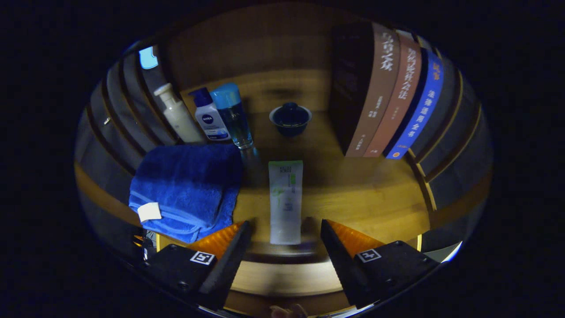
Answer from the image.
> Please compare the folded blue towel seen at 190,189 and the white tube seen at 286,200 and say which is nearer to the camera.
The folded blue towel.
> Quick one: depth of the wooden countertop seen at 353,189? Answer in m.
0.205 metres.
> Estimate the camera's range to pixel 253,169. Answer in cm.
24.3 centimetres.
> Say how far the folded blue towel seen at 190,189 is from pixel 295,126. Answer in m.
0.197 metres.
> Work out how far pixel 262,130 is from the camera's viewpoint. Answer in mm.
303 millimetres.
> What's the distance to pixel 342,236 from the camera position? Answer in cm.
10.1 centimetres.
